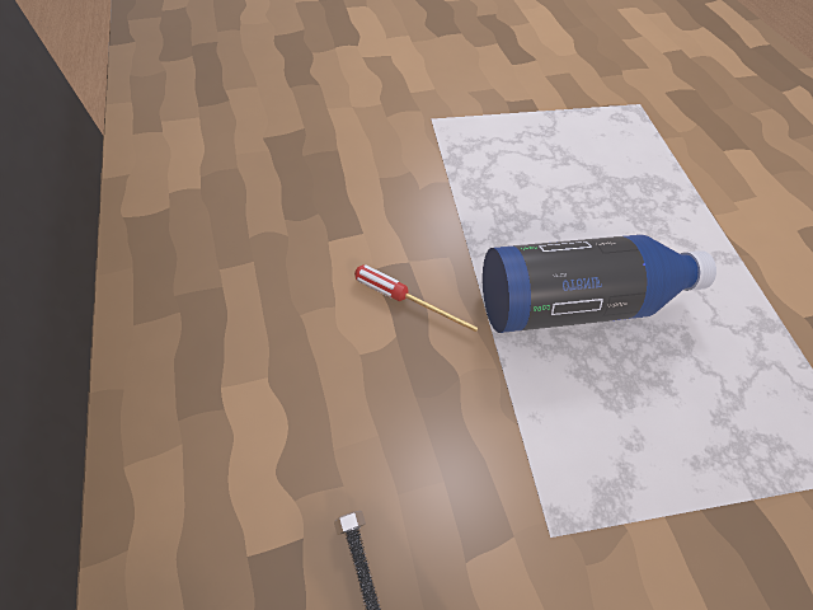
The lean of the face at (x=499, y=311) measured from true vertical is 0°.
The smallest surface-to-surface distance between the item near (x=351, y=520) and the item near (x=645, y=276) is 15 centimetres.
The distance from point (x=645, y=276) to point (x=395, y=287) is 18 centimetres.
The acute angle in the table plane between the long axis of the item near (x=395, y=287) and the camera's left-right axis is 29°.
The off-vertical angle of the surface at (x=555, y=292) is 49°.
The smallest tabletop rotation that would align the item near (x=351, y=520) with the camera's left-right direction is 70°.
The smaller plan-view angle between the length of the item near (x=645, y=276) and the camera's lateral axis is 8°.
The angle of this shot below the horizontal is 60°.
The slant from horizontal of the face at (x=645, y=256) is 5°.
